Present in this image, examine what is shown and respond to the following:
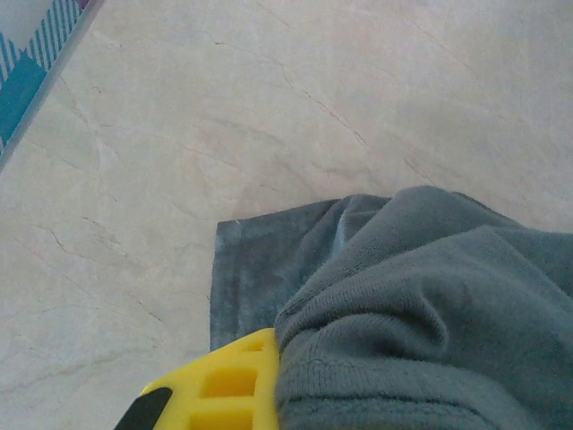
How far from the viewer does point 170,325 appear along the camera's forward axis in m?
0.266

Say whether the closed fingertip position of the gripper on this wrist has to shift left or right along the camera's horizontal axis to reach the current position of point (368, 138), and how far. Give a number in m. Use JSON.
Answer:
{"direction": "right", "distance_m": 0.070}

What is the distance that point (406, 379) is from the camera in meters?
0.065

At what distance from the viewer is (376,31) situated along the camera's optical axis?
31.0 centimetres

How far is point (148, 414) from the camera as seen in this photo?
56 millimetres

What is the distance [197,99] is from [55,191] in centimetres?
14.7

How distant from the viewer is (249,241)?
27.6 cm

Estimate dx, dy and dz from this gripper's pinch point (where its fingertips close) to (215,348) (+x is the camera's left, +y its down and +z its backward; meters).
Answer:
(0.050, 0.062, -0.166)

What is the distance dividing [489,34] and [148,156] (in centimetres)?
31.2

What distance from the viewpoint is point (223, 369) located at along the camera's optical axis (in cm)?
7.0

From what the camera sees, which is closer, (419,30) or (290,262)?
(290,262)

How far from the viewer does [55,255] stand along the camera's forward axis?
0.288 meters

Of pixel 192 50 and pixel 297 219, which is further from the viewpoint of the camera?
pixel 192 50

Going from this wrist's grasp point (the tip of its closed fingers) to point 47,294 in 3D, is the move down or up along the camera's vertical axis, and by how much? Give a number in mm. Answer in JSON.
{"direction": "down", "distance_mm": 28}

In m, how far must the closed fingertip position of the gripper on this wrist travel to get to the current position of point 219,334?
0.183

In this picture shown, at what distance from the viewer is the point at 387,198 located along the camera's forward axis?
26.9 centimetres

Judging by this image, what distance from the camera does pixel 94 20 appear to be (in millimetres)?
342

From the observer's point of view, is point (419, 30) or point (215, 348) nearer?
point (215, 348)

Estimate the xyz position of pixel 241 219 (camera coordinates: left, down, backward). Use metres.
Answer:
(0.032, 0.002, -0.281)

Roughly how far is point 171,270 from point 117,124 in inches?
5.62

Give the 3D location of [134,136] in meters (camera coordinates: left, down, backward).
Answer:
(0.129, -0.070, -0.308)

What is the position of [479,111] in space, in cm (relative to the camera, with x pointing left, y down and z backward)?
(-16.1, -8.5, -28.4)

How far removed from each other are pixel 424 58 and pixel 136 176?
266mm

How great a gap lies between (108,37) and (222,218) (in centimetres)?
21.7

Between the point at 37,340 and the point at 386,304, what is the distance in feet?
0.981
